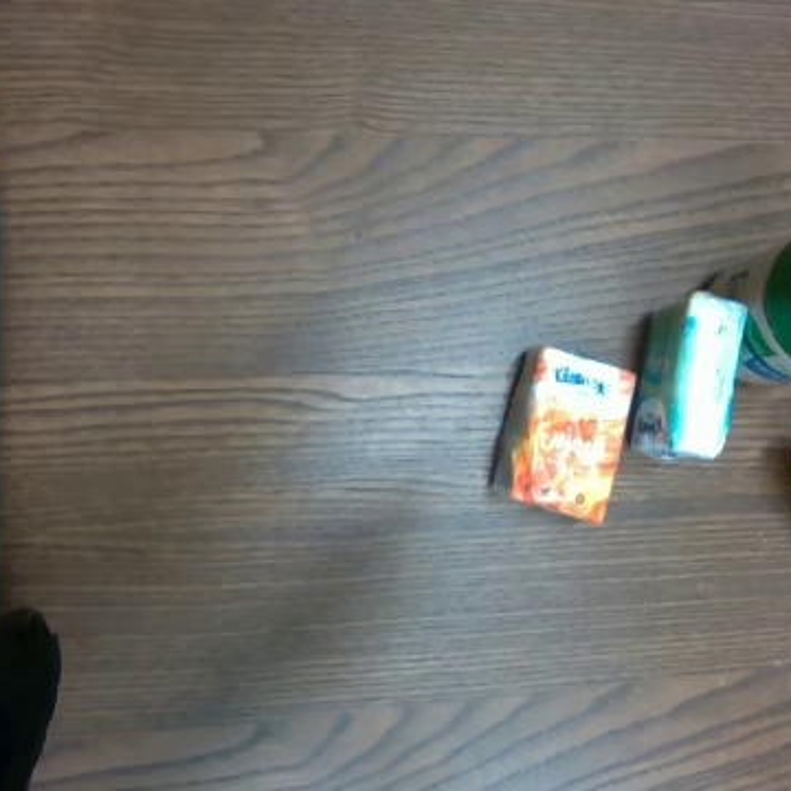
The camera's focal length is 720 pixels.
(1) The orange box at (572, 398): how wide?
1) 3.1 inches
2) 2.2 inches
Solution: 2
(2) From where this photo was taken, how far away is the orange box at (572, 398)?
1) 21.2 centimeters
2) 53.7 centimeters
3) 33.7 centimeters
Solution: 3
